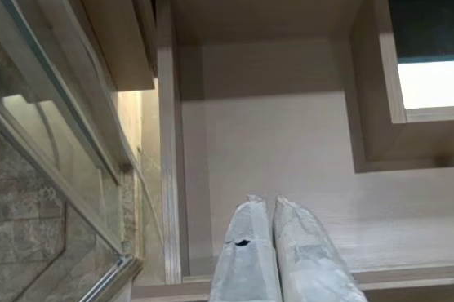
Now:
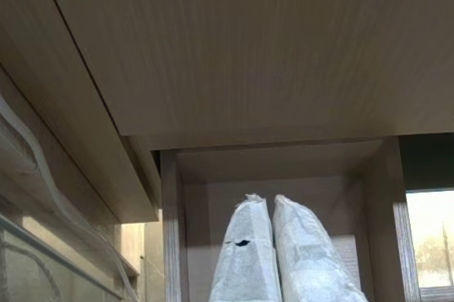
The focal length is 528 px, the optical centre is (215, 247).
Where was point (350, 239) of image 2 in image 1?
[340, 94]
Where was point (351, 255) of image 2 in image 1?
[341, 110]
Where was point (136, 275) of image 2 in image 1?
[134, 164]
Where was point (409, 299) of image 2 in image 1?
[397, 120]
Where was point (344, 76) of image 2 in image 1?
out of view
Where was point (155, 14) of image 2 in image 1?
out of view
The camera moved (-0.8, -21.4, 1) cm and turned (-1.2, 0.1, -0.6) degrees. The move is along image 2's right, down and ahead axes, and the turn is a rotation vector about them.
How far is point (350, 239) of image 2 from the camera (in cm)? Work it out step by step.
Same point in image 1: (340, 94)
Lens distortion: small
Corrected for the turn = (340, 94) rotated by (1.2, -0.1, 0.6) degrees = (341, 83)
Parallax in y = 83 - 239 = -156 px
Pixels from centre = 83 - 247 = -164 px
Depth = (focal length * move down - pixels from centre * move ahead) / parallax = (528 * (-21.4) - (-164) * 1) / (-156) = (-11299.2 - (-164)) / (-156) = -11135.2 / (-156) = 71.4 cm
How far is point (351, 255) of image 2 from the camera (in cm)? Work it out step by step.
Same point in image 1: (341, 110)
Lens distortion: small
Corrected for the turn = (341, 110) rotated by (1.2, -0.1, 0.6) degrees = (342, 100)
Parallax in y = 100 - 255 = -155 px
Pixels from centre = 100 - 247 = -147 px
Depth = (focal length * move down - pixels from centre * move ahead) / parallax = (528 * (-21.4) - (-147) * 1) / (-155) = (-11299.2 - (-147)) / (-155) = -11152.2 / (-155) = 71.9 cm
